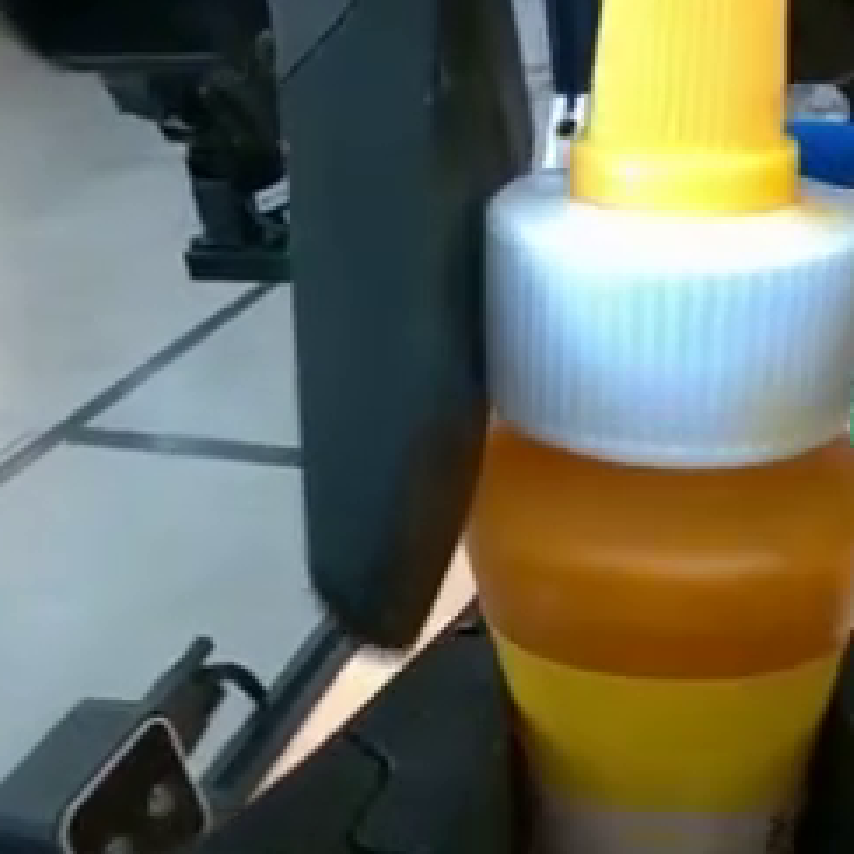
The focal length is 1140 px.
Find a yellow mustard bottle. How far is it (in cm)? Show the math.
Location: (673, 523)
Edge pixels: (491, 434), (845, 434)
Apparent size = 845 - 491 = 354 px
Actual size ≈ 2.5 cm
Depth = focal length × actual size / apparent size = 1140 × 2.5 / 354 = 8.1 cm
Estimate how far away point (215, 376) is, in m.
2.71
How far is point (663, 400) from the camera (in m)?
0.07
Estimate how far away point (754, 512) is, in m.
0.07
